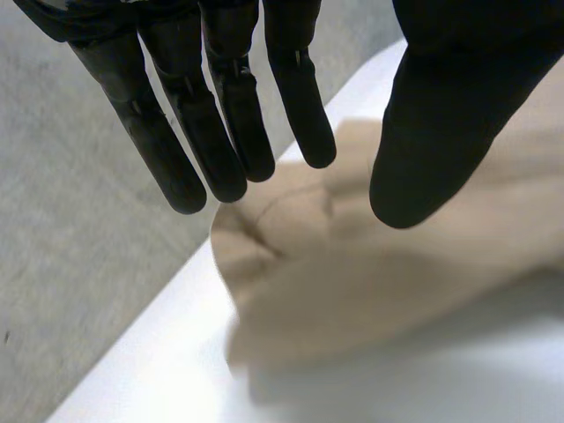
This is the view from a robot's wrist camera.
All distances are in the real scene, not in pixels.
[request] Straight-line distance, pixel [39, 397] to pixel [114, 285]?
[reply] Approximately 14.6 centimetres.
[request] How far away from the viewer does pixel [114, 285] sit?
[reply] Approximately 46.2 centimetres.
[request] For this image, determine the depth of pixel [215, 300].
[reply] Approximately 34.9 centimetres.
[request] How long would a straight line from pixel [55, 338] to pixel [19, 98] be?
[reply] Approximately 30.0 centimetres.
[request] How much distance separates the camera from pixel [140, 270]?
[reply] Approximately 48.4 centimetres.
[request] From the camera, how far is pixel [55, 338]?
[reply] Approximately 41.6 centimetres.
